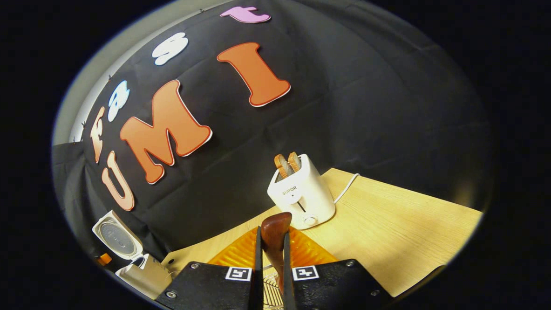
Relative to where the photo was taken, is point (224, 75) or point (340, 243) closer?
point (340, 243)

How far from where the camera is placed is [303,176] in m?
0.308

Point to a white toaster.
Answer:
(302, 195)

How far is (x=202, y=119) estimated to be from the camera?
451mm

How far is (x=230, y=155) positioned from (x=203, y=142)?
0.351 ft

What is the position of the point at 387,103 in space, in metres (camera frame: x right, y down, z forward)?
(0.394, -0.208, 0.385)

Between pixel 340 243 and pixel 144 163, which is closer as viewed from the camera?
pixel 340 243

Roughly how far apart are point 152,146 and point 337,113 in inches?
28.28

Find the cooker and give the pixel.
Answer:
[145, 277]

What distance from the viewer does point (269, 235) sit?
10.7cm

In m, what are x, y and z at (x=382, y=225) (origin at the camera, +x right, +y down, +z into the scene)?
(0.208, 0.150, 0.202)

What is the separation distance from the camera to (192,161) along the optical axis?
1.533 feet

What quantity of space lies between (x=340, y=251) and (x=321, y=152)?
424 millimetres

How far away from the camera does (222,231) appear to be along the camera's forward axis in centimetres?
55.8

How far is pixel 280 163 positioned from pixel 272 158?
0.121 metres

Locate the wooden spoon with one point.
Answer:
(275, 221)

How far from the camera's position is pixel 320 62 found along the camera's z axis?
468mm

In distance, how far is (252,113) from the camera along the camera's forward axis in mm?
483

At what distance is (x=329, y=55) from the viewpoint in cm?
43.9

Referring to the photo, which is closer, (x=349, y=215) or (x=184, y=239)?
(x=349, y=215)

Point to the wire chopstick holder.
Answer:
[271, 295]
